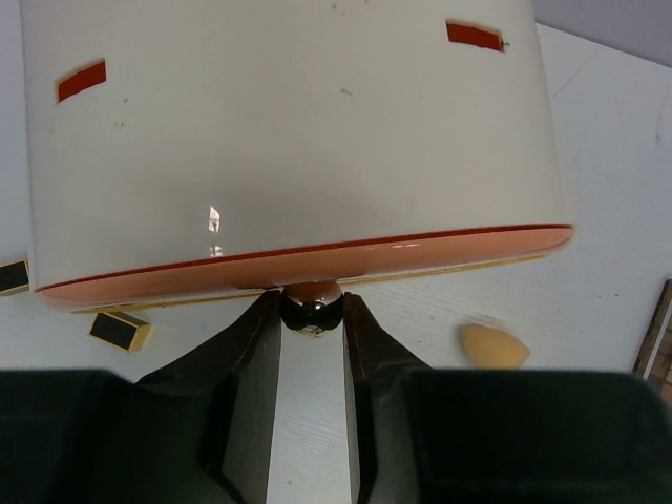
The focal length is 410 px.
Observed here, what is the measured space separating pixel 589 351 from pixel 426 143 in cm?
33.4

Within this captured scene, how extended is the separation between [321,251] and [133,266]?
0.048 meters

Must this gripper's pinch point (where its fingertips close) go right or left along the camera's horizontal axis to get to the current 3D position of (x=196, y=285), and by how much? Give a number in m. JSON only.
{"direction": "left", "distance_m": 0.028}

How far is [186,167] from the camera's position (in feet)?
0.339

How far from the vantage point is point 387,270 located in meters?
0.112

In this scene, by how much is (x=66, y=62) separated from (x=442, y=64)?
10.7cm

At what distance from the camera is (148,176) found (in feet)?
0.345

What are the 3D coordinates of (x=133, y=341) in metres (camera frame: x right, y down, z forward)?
(-0.155, 0.068, 0.327)

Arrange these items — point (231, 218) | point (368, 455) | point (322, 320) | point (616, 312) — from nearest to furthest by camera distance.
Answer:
point (368, 455) < point (231, 218) < point (322, 320) < point (616, 312)

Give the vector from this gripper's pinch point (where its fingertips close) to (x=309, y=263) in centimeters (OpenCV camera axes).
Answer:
(0.1, -1.5, -4.7)

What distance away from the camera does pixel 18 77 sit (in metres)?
0.361

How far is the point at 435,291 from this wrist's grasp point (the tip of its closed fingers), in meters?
0.226

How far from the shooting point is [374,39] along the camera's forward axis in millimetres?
108

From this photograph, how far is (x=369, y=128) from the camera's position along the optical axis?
10.5 cm

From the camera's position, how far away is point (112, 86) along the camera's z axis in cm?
11.1

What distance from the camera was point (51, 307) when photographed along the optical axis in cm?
12.0

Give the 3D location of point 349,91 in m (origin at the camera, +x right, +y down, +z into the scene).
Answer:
(0.005, -0.042, 0.105)

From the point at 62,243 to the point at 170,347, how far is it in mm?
255

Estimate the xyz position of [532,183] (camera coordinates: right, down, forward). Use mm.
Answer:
(59, -21, 118)

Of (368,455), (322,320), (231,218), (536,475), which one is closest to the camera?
(536,475)

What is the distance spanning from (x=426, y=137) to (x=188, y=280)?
72 millimetres

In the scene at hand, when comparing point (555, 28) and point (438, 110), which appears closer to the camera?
point (438, 110)

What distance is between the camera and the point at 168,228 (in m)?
0.103

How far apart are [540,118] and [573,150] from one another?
28.4 cm

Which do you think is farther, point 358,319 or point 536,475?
point 358,319

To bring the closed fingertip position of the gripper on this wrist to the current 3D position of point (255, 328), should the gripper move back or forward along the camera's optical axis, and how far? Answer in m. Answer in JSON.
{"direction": "back", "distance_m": 0.044}
